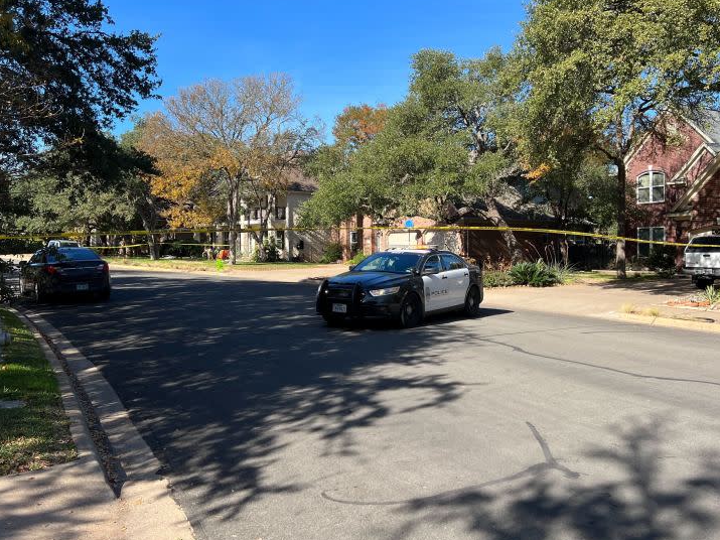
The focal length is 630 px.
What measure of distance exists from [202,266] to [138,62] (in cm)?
2167

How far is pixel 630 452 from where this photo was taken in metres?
5.15

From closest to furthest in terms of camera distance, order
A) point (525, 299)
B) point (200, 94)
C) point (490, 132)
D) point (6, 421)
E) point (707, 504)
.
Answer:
point (707, 504) → point (6, 421) → point (525, 299) → point (490, 132) → point (200, 94)

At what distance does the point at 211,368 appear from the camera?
28.1 feet

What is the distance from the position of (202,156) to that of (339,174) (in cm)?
1502

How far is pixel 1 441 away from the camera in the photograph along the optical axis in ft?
17.4

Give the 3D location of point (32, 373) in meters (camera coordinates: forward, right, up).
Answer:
(7.72, -3.92, -1.23)

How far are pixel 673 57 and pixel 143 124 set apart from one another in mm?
38367

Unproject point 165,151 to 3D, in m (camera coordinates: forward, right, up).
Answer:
(39.19, -12.01, 7.33)

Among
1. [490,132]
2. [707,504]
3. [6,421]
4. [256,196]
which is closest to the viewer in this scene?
[707,504]

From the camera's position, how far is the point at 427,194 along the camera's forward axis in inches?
943

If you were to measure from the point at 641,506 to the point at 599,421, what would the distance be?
1.87 m

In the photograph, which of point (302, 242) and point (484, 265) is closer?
point (484, 265)

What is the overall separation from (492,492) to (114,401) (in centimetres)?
452

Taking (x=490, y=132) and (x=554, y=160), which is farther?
(x=490, y=132)

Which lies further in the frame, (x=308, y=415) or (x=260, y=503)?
(x=308, y=415)

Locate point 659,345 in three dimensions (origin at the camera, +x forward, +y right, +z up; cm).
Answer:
(1043, 493, -123)

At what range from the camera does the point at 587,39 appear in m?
15.8

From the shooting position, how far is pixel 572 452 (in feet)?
16.9

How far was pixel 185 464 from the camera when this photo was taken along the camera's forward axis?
17.1 feet

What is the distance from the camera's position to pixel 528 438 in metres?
5.53

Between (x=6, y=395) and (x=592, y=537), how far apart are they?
5782mm

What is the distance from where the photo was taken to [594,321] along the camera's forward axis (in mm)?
13859
